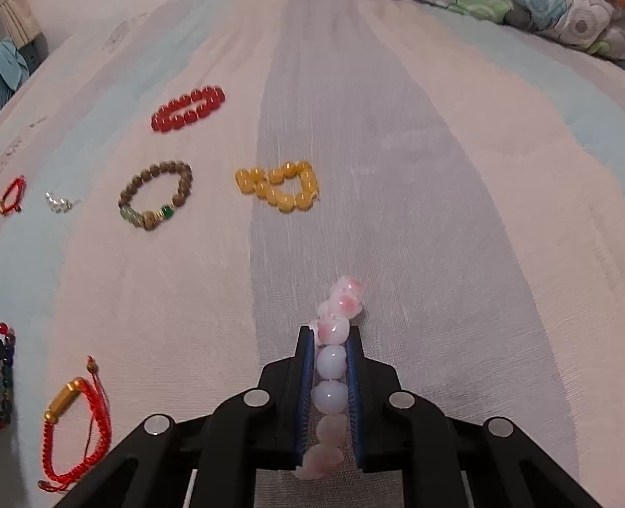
Query: Which is the more distant of pixel (321, 351) and pixel (414, 251)?
Result: That would be pixel (414, 251).
Query: What's the additional depth of pixel (288, 107) compared with pixel (143, 362)?
Result: About 11.6 cm further away.
Query: What's the camera depth reading for pixel (584, 313)?
Result: I'd say 13.0 cm.
Query: Estimate the distance that separates pixel (143, 362) and pixel (239, 6).
Result: Roughly 80.1 cm in a straight line.
